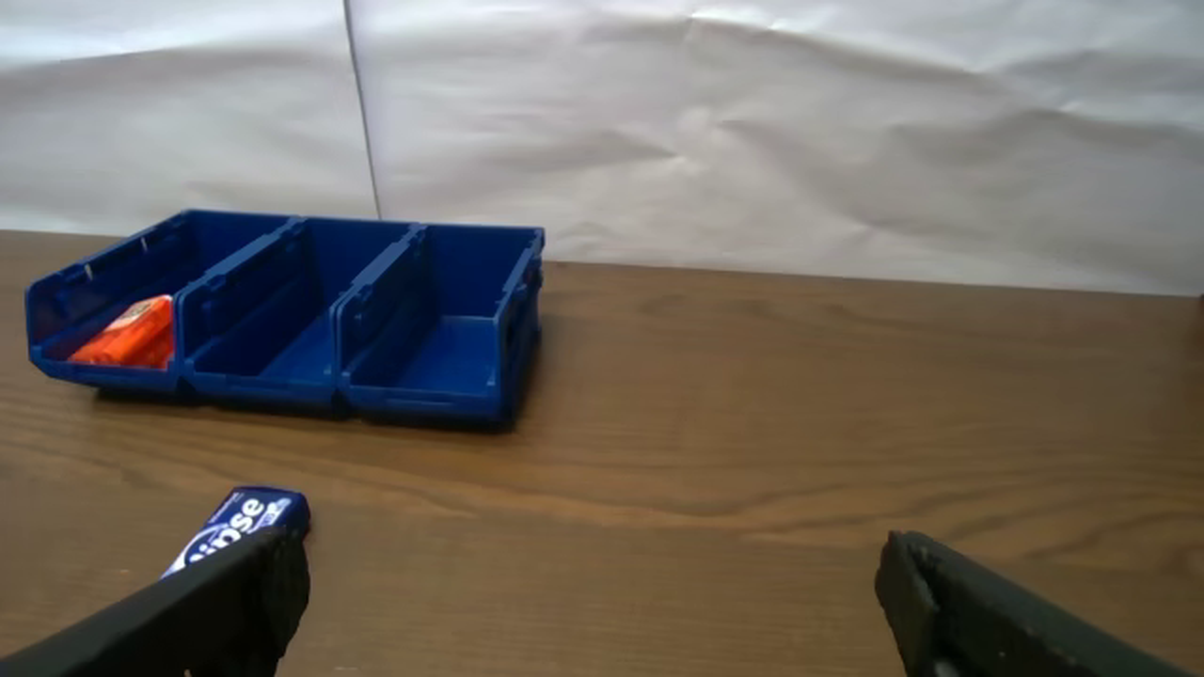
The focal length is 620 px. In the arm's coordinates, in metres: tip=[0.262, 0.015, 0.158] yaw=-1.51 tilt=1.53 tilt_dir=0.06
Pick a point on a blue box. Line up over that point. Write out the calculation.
Blue box: at (369, 316)
Spot straight below the gripper: below the picture
Offset right in the picture: about -0.146 m
Offset up in the picture: about 0.261 m
Picture right, in the arm's axes = (cos(yaw), sin(yaw)) = (cos(-1.51), sin(-1.51)) = (0.061, -0.998)
Picture up, in the arm's axes = (-sin(yaw), cos(yaw)) = (0.998, 0.061)
Move = offset right * picture right + offset up * picture up = -0.146 * (0.061, -0.998) + 0.261 * (0.998, 0.061) = (0.252, 0.162) m
Target = tip + move = (0.262, 0.015) + (0.252, 0.162) = (0.514, 0.177) m
Distance to move = sqrt(0.252^2 + 0.162^2) = 0.300 m
Lined up before the move (within 0.02 m)? 0.300 >= 0.02, so no
